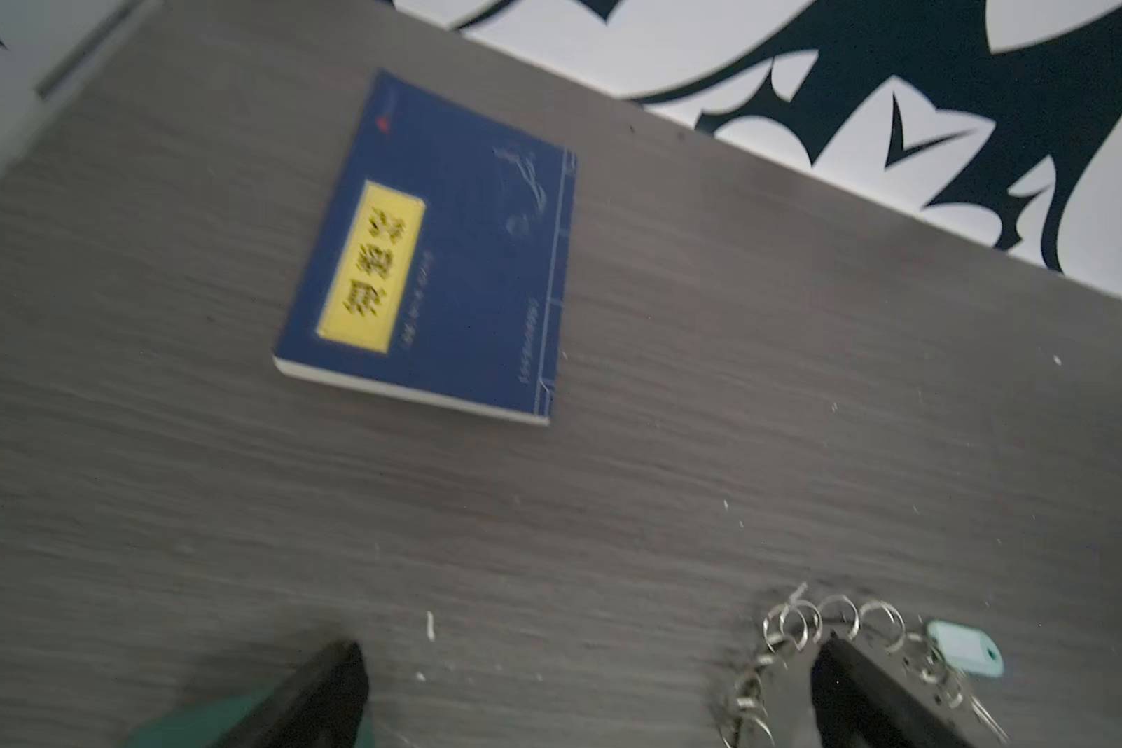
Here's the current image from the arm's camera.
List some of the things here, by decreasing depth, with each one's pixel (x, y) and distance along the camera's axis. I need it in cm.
1. light blue key tag: [971, 650], 26.9 cm
2. blue book: [434, 274], 25.3 cm

